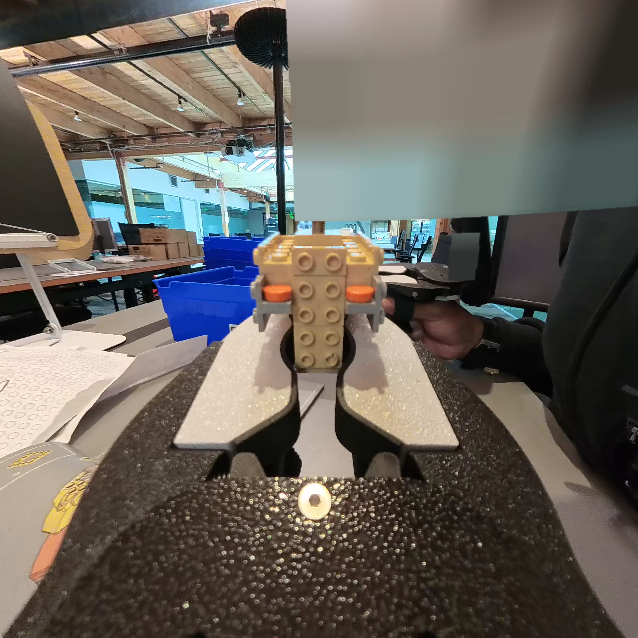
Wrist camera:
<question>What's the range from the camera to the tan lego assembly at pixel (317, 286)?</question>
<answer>Maybe 7.9 centimeters.</answer>
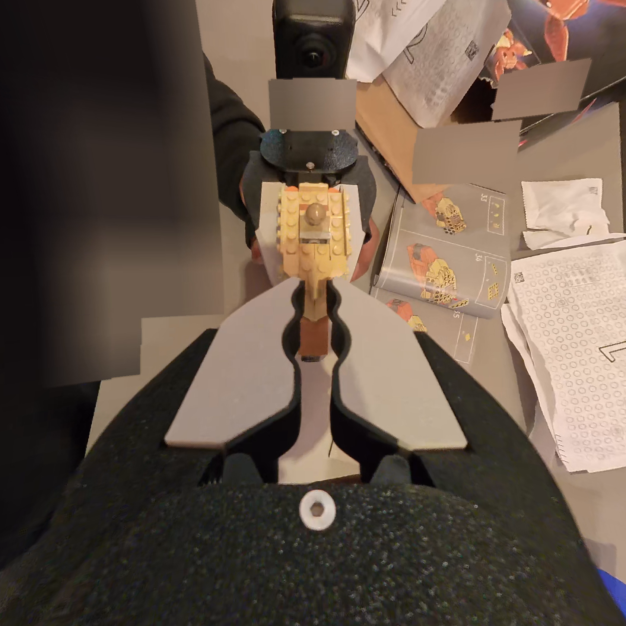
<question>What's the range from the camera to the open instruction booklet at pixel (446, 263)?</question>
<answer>Maybe 30.0 centimeters.</answer>
